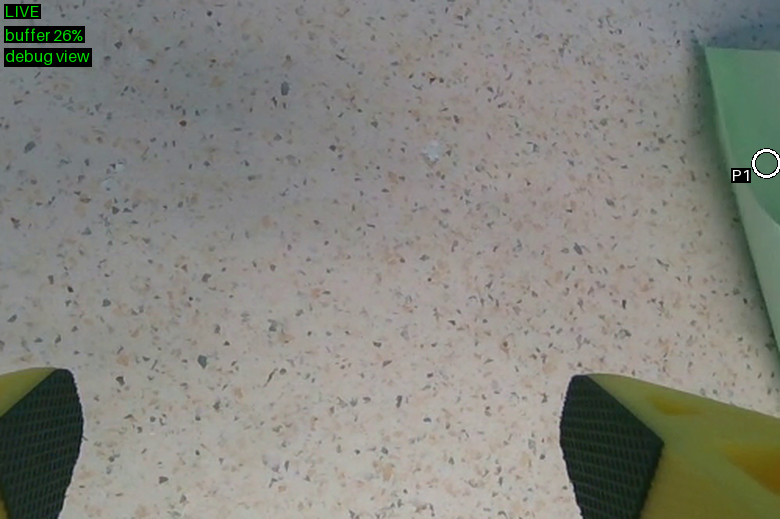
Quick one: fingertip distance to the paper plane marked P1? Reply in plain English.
Distance from the fingertips to the paper plane marked P1: 281 mm.
